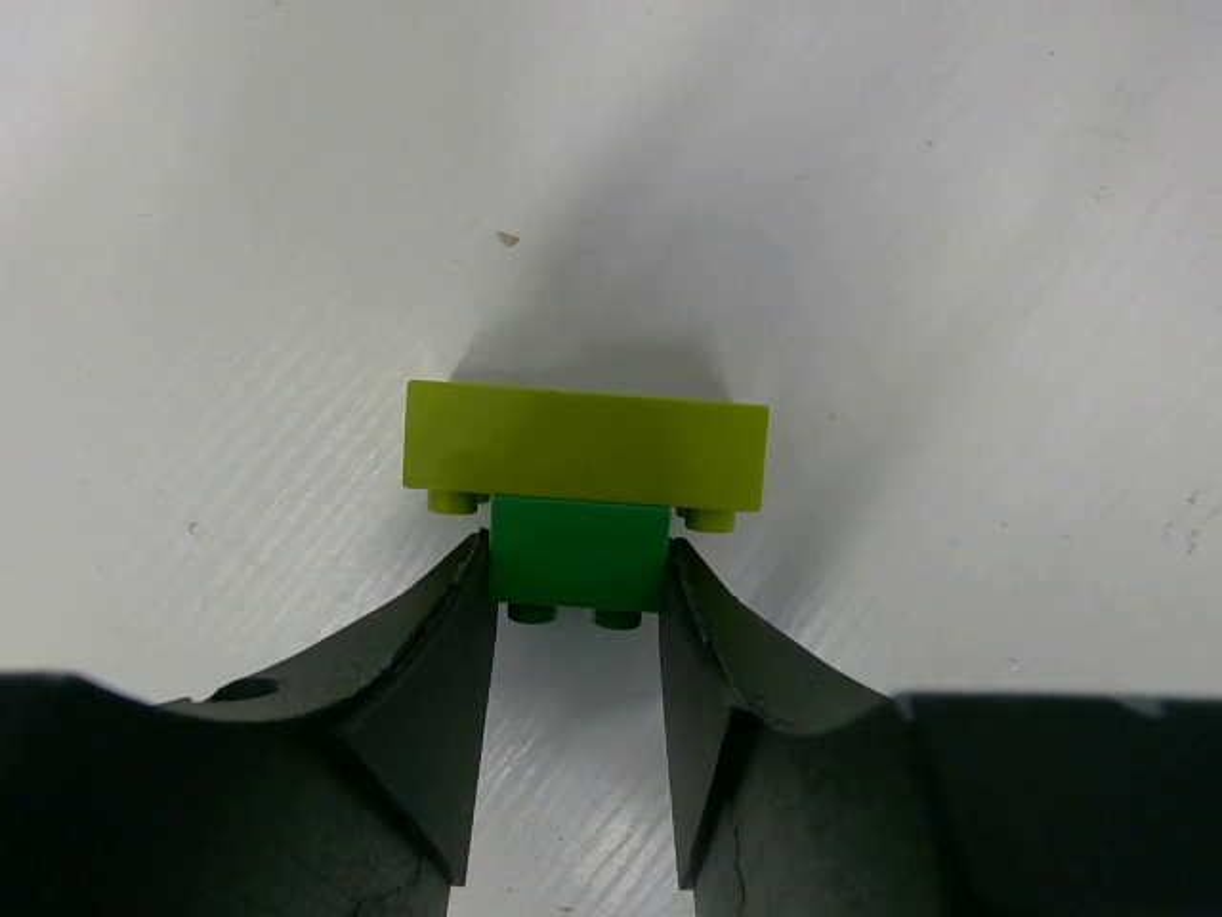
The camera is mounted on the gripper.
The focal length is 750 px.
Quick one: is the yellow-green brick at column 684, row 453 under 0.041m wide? yes
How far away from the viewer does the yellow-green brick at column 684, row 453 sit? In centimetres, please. 12.2cm, roughly.
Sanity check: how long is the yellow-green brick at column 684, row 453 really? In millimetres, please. It measures roughly 60mm.
